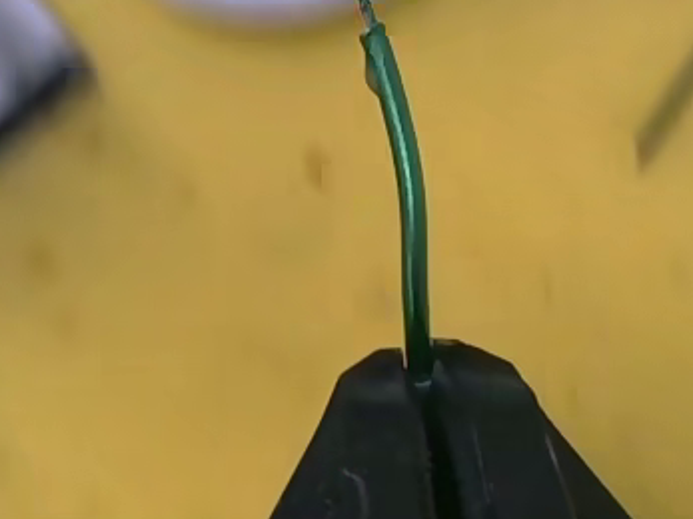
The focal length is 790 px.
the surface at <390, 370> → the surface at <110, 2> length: 19cm.
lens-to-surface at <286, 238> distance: 20cm.
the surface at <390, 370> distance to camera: 8cm.
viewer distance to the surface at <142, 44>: 23cm.
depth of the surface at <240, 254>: 20cm.
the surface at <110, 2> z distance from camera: 24cm.
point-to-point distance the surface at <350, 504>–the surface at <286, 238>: 14cm.
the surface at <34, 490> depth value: 20cm.
